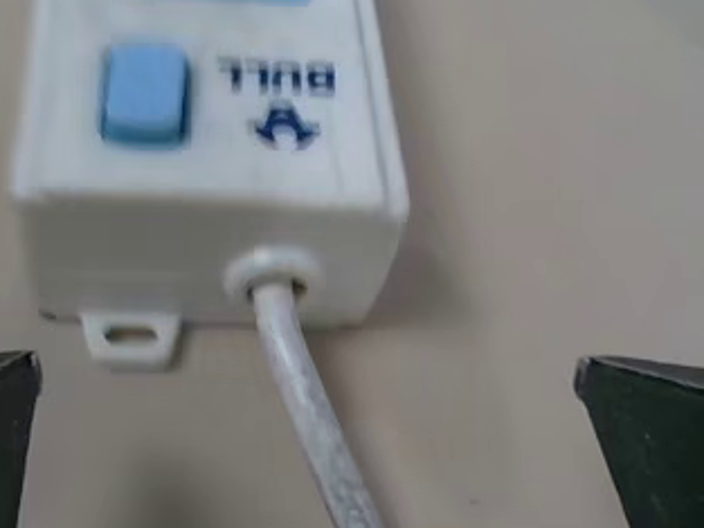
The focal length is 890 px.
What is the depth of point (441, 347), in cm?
15.8
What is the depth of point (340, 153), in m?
0.134
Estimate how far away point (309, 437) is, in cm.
13.1
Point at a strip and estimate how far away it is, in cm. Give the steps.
Pixel: (210, 23)
Edge pixels: (30, 41), (378, 41)
Apparent span = 378 − 30 = 348 px
Actual span ≈ 5.8 cm
Depth = focal length × actual span ÷ apparent span = 890 × 5.8 ÷ 348 = 14.8 cm
